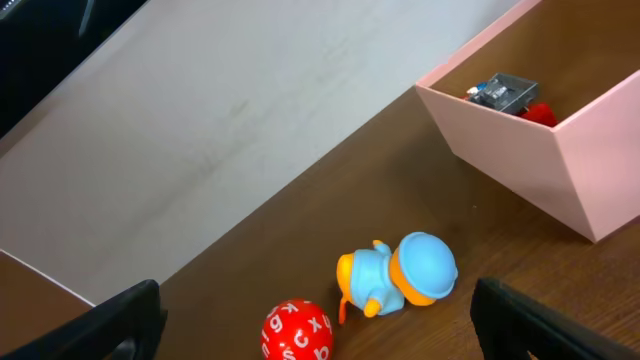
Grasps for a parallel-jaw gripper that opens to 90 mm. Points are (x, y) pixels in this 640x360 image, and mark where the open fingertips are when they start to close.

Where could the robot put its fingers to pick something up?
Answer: [[397, 240], [415, 314]]

